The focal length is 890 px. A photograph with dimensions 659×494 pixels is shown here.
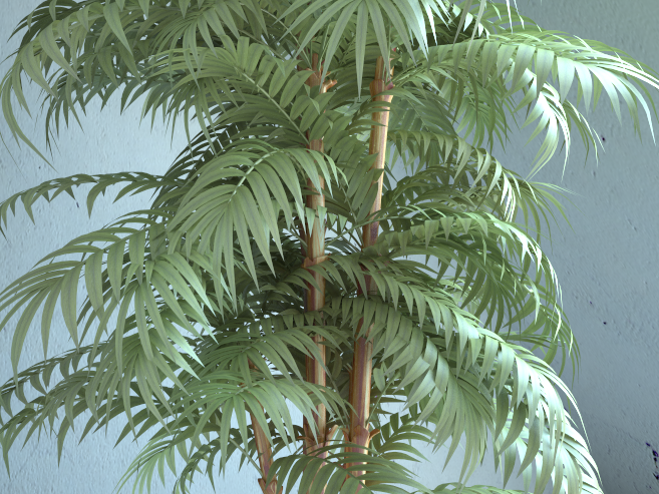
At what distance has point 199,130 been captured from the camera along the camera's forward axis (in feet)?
7.64

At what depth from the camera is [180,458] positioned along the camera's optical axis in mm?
2282

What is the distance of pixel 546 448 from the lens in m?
1.05

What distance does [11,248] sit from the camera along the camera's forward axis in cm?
208

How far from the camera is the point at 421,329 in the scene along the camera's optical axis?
3.71ft

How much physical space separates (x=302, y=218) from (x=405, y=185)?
0.34 m

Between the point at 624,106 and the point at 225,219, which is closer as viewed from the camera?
the point at 225,219

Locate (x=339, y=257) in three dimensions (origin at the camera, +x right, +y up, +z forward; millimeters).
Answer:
(13, -13, 1213)

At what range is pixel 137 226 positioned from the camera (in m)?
2.24

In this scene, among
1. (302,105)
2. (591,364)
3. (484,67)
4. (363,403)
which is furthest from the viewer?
(591,364)

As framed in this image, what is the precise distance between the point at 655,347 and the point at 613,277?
0.23m

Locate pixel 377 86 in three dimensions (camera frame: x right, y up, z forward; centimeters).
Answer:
(7, 23, 127)

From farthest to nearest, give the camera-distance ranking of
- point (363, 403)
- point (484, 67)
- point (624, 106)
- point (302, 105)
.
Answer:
point (624, 106), point (363, 403), point (302, 105), point (484, 67)

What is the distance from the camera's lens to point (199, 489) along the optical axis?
2.31 metres

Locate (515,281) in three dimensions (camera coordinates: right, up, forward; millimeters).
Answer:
(252, -46, 1216)

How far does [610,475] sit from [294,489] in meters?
1.15

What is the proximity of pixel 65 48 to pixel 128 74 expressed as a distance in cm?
99

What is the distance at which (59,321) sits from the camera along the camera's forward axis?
213cm

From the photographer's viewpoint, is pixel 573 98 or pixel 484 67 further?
pixel 573 98

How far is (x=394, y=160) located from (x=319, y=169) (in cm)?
52

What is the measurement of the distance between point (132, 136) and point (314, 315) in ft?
3.92

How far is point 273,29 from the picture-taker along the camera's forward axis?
1188 millimetres
